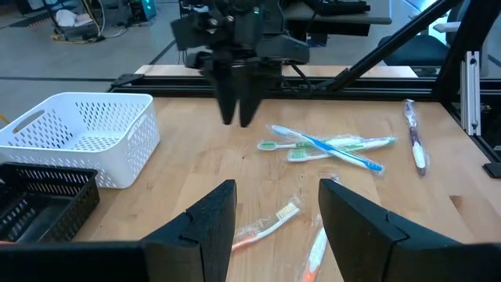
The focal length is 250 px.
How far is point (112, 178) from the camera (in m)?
0.359
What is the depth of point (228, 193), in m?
0.089
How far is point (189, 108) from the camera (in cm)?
54.8
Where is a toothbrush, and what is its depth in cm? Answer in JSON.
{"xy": [280, 130], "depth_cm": 46.4}
